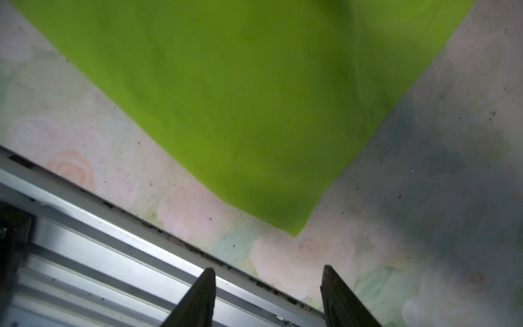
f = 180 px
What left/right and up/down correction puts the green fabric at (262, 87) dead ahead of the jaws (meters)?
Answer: left 0.001 m; up 0.078 m
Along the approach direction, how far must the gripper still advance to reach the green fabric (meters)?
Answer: 0.078 m
